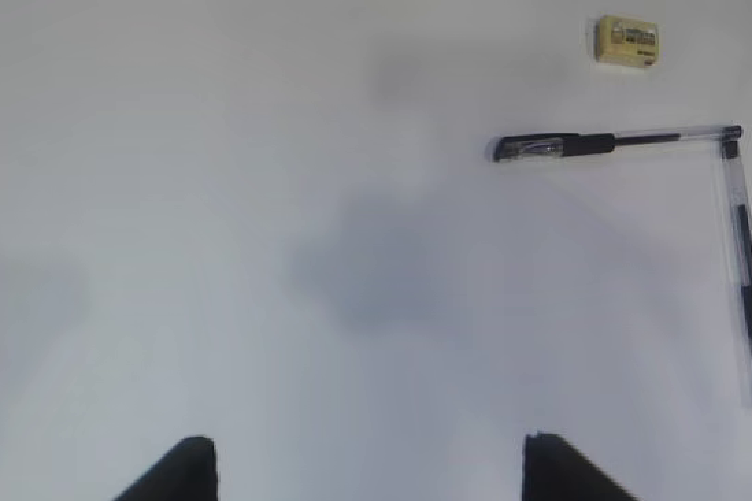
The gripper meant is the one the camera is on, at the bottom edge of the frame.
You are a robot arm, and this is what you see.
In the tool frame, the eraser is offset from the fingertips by 141 millimeters to the right, 76 millimeters up and 297 millimeters forward.
